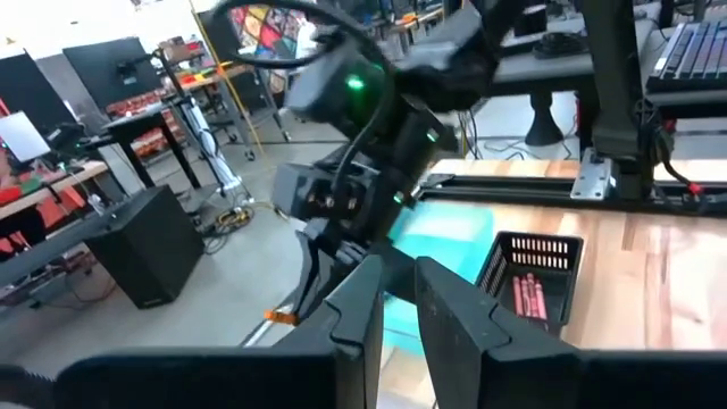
Q1. Looking at this photo, what's the depth of the spot at (424, 265)? Answer in a sentence.
A1. From the lens, the spot at (424, 265) is about 0.10 m away.

Q2. Which is nearer to us in this shot, the spot at (63, 349) or the spot at (267, 113)? Answer in a sentence.
A2. Checking the spot at (63, 349) against the spot at (267, 113), the one with less depth is the spot at (63, 349).

Q3. What's the depth to the spot at (336, 314)? Answer in a sentence.
A3. The spot at (336, 314) appears at a camera distance of 0.07 m.

Q4. If you measured straight from the spot at (106, 142) to the spot at (336, 314) with a ruler, what would you get? Answer in a sentence.
A4. Between the spot at (106, 142) and the spot at (336, 314), the distance is 3.36 m.

